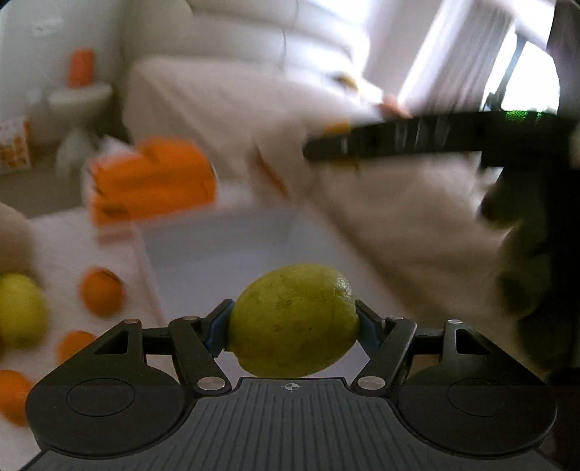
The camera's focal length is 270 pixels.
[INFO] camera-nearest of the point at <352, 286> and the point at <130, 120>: The point at <352, 286>.
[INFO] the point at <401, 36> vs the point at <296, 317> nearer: The point at <296, 317>.
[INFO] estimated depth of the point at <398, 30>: 69.1in.
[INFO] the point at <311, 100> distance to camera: 39.4in.
